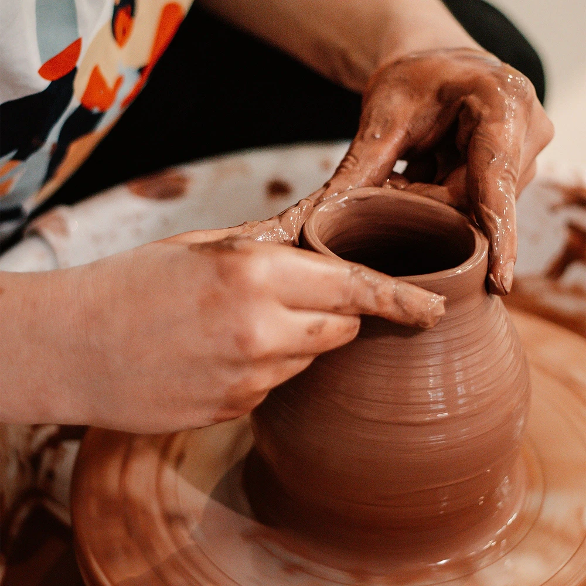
* **the wet clay vessel at 399,405 width across:** 4.5 inches
* **max dimension of the wet clay vessel at 399,405:** 6.7 inches
